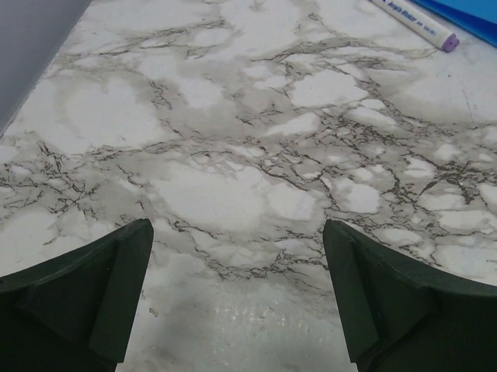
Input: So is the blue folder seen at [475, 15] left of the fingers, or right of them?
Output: right
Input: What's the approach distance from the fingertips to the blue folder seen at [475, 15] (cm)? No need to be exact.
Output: approximately 18 centimeters
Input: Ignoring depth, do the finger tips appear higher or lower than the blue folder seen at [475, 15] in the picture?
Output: lower
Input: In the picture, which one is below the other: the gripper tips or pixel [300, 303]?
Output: pixel [300, 303]
